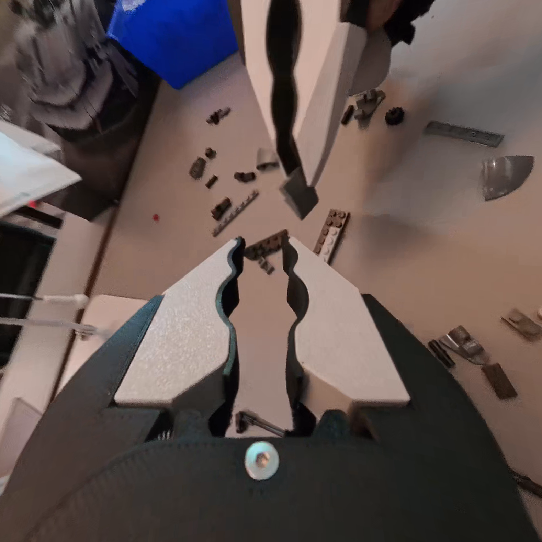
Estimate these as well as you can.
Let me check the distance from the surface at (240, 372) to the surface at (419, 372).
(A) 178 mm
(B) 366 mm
A
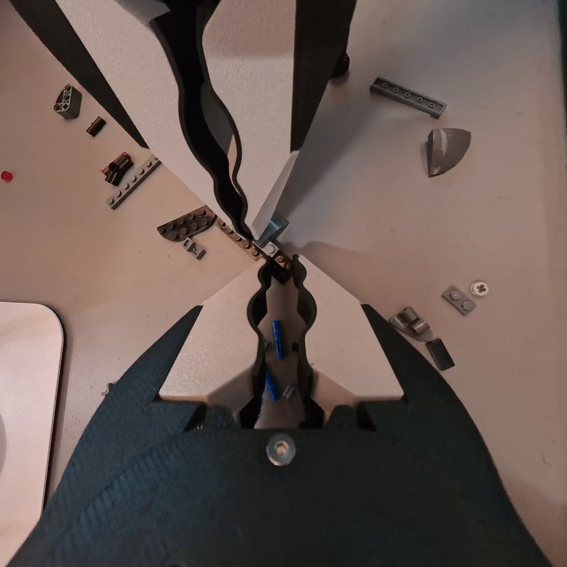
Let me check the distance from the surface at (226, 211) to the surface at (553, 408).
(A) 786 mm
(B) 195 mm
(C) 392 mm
B
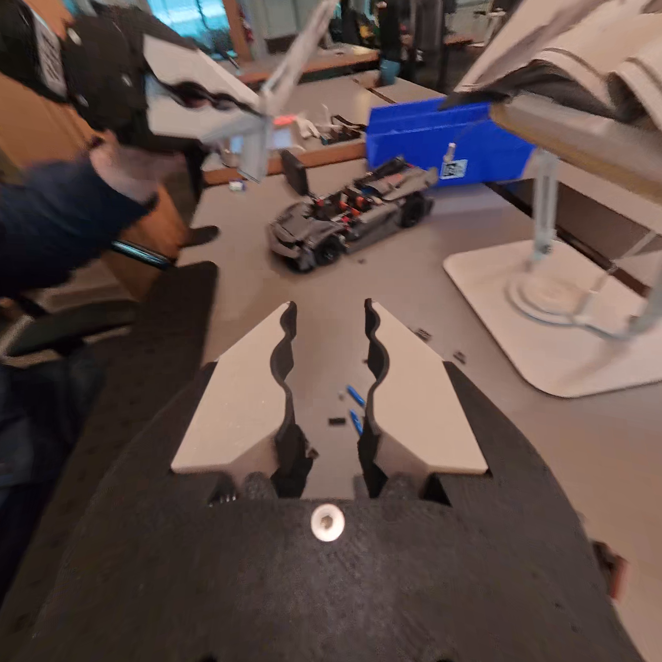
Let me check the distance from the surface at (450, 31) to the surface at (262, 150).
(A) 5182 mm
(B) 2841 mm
A
